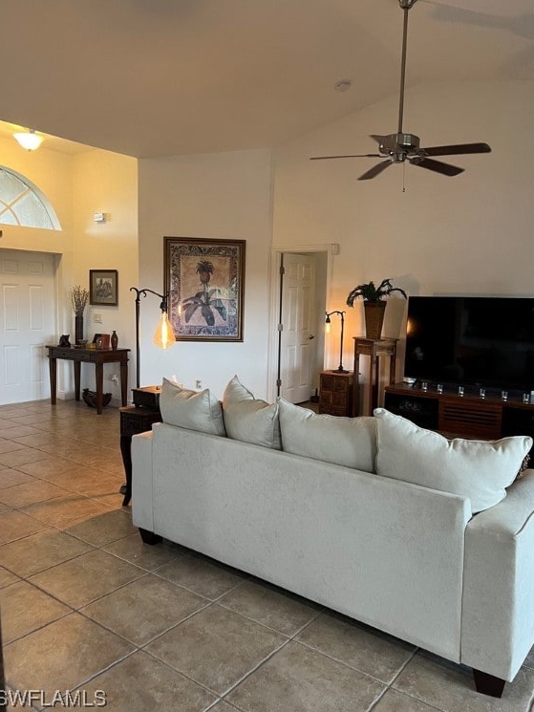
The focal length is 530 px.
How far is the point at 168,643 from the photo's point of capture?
2254mm

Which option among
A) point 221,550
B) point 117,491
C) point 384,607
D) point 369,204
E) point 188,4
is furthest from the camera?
point 369,204

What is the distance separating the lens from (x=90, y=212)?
723 cm

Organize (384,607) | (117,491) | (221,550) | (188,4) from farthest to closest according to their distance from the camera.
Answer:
(117,491), (188,4), (221,550), (384,607)

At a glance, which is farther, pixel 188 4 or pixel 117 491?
pixel 117 491

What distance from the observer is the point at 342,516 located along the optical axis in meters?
2.29

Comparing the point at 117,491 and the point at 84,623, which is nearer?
the point at 84,623

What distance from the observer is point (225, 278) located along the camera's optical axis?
6410mm

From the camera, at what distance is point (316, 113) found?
5.44 metres

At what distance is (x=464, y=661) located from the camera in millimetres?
2011

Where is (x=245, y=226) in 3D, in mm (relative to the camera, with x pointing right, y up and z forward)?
(-250, 1537, 6357)

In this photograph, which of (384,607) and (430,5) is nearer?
(384,607)

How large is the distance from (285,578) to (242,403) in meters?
0.87

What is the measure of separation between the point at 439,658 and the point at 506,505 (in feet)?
2.30

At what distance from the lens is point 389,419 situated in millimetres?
2229

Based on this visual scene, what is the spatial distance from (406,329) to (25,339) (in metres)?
5.00

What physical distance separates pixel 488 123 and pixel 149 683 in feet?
16.7

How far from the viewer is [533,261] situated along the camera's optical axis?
4795 mm

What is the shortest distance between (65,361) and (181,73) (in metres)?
4.56

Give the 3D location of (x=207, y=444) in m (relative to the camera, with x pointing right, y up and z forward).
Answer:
(-0.30, -0.46, 2.75)

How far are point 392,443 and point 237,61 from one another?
131 inches

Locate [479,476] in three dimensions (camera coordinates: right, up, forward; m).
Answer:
(0.82, -0.47, 2.07)

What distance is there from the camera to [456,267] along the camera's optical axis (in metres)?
5.19
